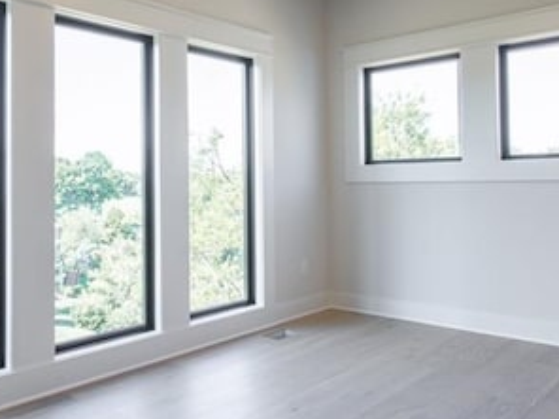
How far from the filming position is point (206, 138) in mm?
4076

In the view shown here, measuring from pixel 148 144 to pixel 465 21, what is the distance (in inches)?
99.4

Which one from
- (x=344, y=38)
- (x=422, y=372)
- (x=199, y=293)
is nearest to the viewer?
(x=422, y=372)

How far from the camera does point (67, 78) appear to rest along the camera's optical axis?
3.15m

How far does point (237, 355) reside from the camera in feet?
12.2

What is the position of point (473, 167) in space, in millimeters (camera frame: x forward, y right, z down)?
(4263, 1419, -327)

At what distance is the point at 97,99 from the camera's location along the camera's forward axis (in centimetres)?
331

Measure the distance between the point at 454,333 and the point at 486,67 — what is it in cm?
195

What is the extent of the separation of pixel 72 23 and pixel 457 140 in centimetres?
290

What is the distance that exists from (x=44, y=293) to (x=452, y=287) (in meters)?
2.95

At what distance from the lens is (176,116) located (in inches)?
145

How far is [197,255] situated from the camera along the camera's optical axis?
13.1 ft

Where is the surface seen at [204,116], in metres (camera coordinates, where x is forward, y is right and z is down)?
(4.06, -0.55, -0.69)

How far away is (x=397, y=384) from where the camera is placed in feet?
10.5

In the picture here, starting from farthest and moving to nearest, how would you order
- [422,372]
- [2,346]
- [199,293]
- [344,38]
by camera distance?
1. [344,38]
2. [199,293]
3. [422,372]
4. [2,346]

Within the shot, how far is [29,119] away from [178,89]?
1094 mm

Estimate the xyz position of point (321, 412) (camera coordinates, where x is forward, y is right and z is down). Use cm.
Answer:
(281, 20, 97)

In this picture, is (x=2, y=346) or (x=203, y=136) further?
(x=203, y=136)

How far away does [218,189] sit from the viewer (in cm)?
418

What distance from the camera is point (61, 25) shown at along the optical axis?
3105 millimetres

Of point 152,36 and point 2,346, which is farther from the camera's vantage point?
point 152,36

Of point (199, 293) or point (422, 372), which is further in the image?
point (199, 293)

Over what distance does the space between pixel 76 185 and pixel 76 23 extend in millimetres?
956
